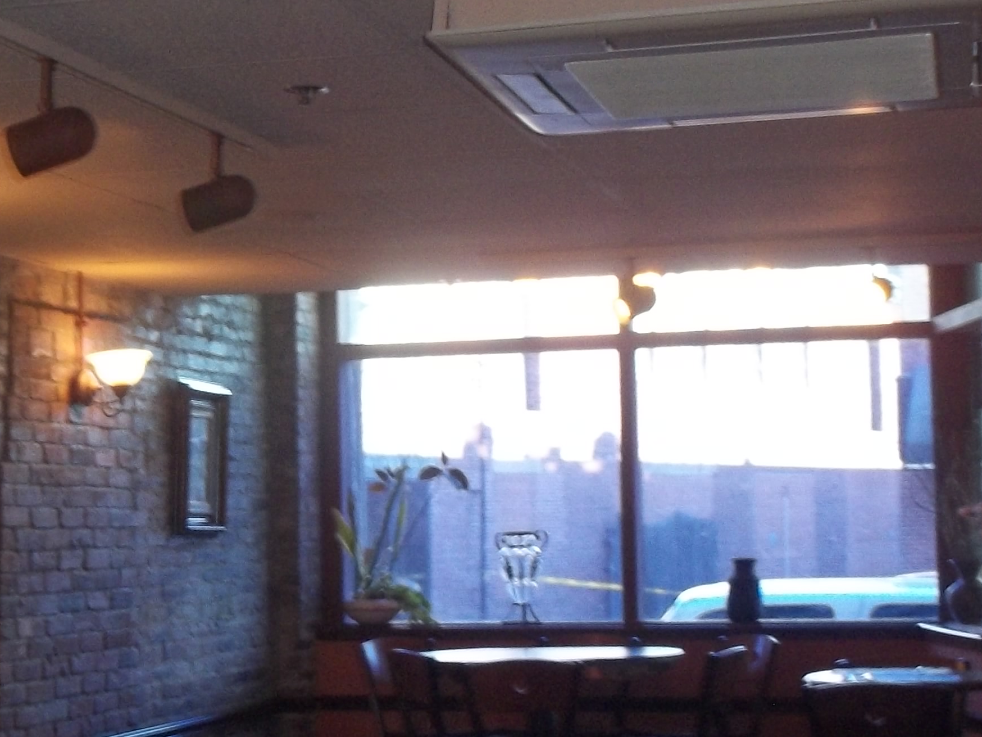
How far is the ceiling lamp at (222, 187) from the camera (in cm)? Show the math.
Edge pixels: (212, 135), (255, 204)
Physical size ~ 17.9 cm
Size in pixels = sqrt((255 - 212)**2 + (204 - 135)**2) = 81 px
Focal length ~ 2290 px
Distance from the camera = focal length * physical size / size in pixels = 2290 * 17.9 / 81 = 506.1 cm
